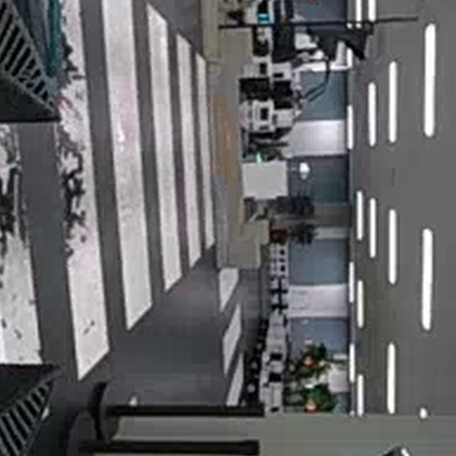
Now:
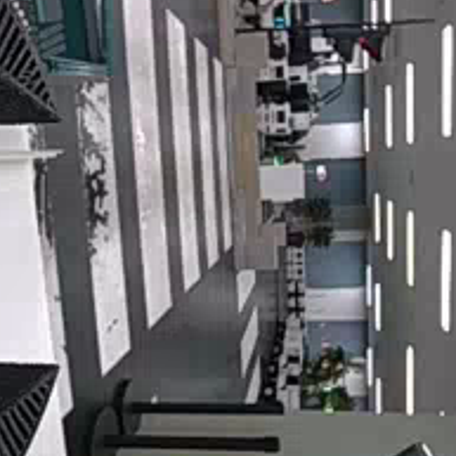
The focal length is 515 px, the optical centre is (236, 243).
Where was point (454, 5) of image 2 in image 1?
[437, 4]
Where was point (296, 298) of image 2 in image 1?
[279, 295]
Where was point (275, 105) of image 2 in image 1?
[258, 102]
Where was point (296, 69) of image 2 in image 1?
[279, 66]
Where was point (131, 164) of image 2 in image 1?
[110, 162]
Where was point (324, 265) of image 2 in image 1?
[307, 262]
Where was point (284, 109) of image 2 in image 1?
[268, 106]
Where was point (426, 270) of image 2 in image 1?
[408, 268]
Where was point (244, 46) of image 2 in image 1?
[228, 42]
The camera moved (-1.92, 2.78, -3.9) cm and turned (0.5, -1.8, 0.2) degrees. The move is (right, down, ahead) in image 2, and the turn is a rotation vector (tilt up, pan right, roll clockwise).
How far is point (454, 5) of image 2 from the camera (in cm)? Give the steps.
Same point in image 1: (437, 4)
Lens distortion: small
Without the rotation = (437, 4) rotated by (-0.5, 1.8, -0.2) degrees = (454, 6)
Parallax in y = 6 - 5 = 1 px, too small to triangulate
Depth by eye ~ 566.1 cm
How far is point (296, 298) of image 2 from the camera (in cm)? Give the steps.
Same point in image 1: (279, 295)
Lens distortion: small
Without the rotation = (279, 295) rotated by (-0.5, 1.8, -0.2) degrees = (296, 300)
Parallax in y = 300 - 298 = 2 px, too small to triangulate
Depth by eye ~ 1442.6 cm
